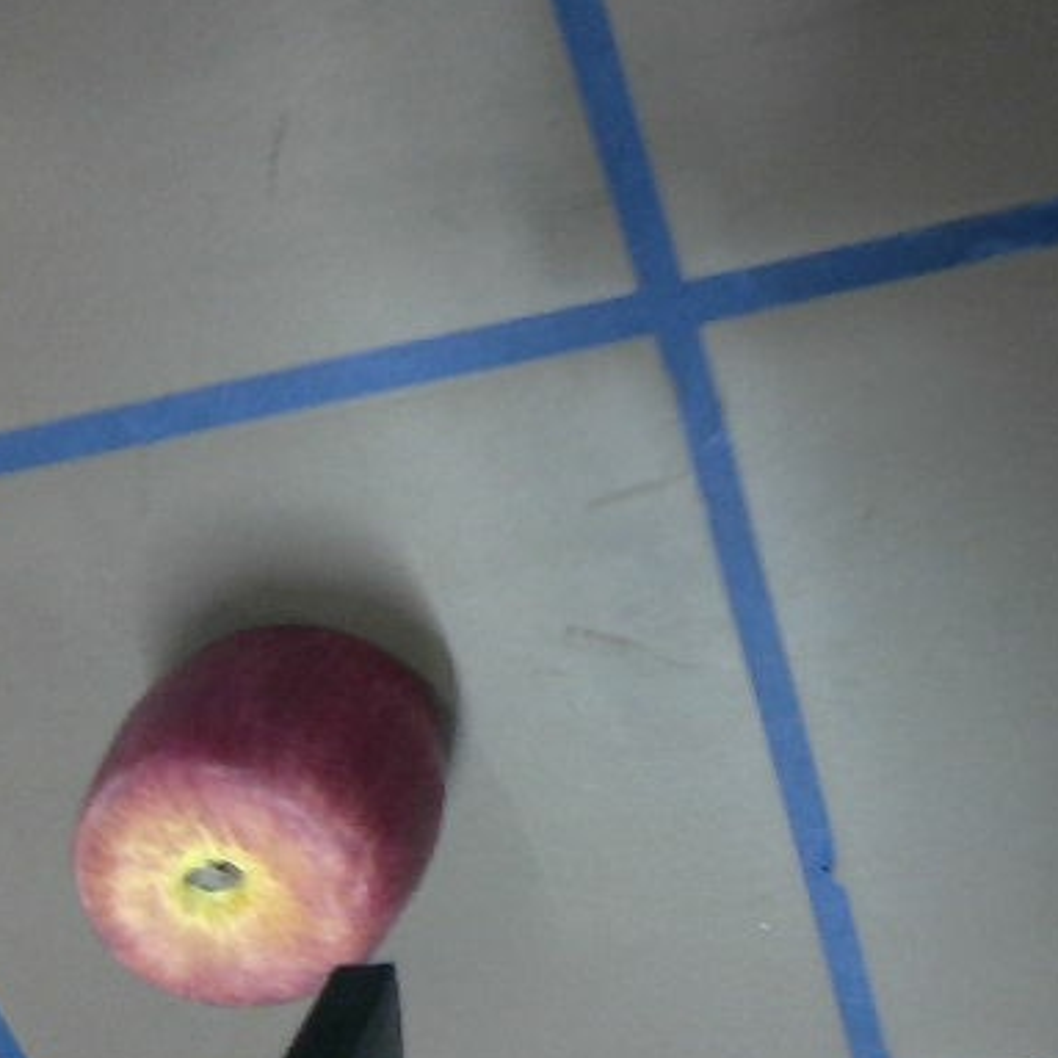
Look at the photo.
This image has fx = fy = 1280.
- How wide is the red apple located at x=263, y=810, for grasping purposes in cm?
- 6.7 centimetres.
